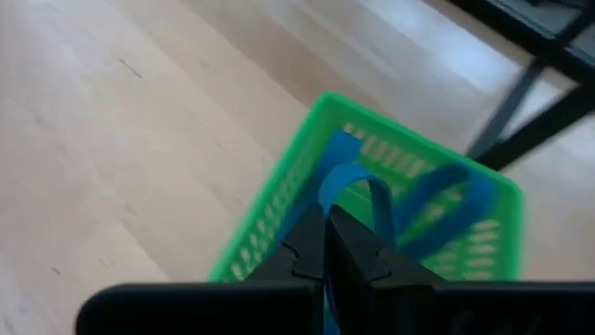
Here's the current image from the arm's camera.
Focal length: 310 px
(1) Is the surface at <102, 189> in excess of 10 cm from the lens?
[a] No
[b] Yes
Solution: [b] Yes
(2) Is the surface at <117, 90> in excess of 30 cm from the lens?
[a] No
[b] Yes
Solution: [a] No
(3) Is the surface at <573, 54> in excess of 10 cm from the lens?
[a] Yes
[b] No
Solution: [a] Yes
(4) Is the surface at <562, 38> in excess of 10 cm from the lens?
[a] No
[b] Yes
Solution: [b] Yes
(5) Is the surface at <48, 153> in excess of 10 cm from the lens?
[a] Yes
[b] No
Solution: [a] Yes
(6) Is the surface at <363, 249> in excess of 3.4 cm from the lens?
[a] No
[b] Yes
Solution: [b] Yes
